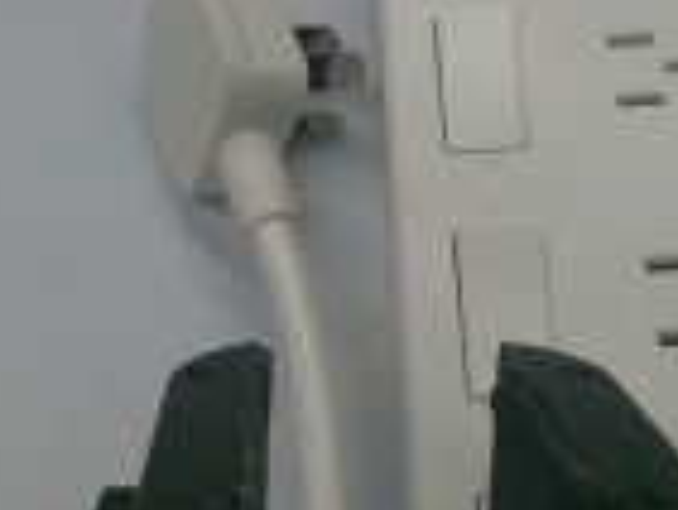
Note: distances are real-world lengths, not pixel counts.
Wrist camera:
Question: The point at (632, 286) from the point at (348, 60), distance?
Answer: Approx. 0.071 m.

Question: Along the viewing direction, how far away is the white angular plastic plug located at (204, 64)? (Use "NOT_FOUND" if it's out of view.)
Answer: Approx. 0.186 m.

